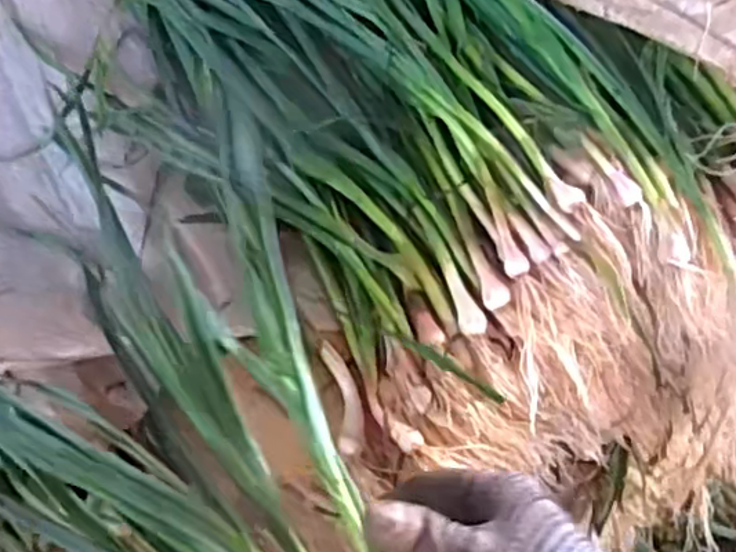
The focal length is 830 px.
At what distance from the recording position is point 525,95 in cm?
49.4

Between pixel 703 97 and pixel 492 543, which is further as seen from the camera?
pixel 703 97

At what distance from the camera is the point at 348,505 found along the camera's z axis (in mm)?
385

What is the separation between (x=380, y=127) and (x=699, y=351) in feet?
0.77

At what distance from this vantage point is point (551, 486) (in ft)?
1.69

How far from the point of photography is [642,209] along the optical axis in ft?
1.50

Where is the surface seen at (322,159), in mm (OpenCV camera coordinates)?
(-27, -71, 511)

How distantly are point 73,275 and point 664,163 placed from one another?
374 millimetres

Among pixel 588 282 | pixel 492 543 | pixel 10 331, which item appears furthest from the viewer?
pixel 10 331

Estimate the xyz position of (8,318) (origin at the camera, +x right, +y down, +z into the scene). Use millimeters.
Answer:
(-220, 26, 526)

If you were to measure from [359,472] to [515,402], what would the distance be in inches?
3.74

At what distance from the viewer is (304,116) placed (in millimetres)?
521

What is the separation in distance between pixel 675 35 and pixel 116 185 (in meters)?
0.36

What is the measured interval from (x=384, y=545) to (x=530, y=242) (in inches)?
7.65

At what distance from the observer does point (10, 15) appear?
2.390ft

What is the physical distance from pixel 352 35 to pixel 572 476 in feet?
1.04

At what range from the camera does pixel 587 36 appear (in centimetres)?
49.9

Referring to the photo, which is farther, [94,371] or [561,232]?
[94,371]

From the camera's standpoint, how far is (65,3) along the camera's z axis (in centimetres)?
72.2

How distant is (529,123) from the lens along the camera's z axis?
491 millimetres

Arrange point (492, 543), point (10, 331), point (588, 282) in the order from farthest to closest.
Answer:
point (10, 331) > point (588, 282) > point (492, 543)

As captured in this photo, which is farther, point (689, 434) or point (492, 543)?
point (689, 434)

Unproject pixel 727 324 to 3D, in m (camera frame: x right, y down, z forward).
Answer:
(0.206, 0.028, 0.466)
